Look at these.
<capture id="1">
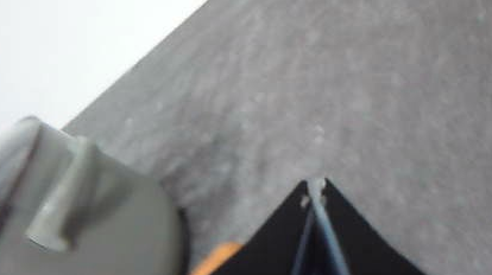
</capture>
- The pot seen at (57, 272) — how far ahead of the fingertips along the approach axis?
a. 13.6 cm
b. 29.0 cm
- a. 13.6 cm
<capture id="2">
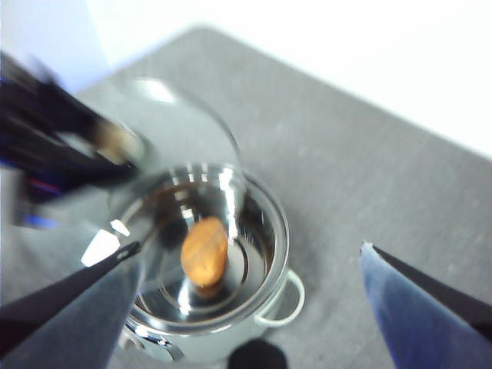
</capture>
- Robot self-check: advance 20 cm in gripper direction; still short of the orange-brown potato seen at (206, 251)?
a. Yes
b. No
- a. Yes
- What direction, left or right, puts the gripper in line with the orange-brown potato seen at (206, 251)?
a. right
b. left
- b. left
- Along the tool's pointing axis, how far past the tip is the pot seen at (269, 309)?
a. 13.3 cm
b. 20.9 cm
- b. 20.9 cm
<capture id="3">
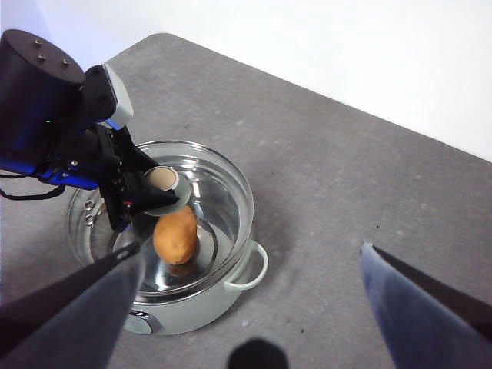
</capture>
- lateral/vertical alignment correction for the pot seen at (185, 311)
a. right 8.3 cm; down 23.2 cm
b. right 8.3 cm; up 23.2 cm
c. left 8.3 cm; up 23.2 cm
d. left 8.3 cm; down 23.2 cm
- d. left 8.3 cm; down 23.2 cm
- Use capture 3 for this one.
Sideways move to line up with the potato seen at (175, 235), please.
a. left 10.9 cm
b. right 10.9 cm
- a. left 10.9 cm
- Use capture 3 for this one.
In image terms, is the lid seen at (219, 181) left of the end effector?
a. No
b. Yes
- b. Yes
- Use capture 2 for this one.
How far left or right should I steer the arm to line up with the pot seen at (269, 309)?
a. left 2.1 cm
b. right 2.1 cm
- b. right 2.1 cm
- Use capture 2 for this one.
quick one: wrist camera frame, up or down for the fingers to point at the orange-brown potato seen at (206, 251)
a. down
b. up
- a. down
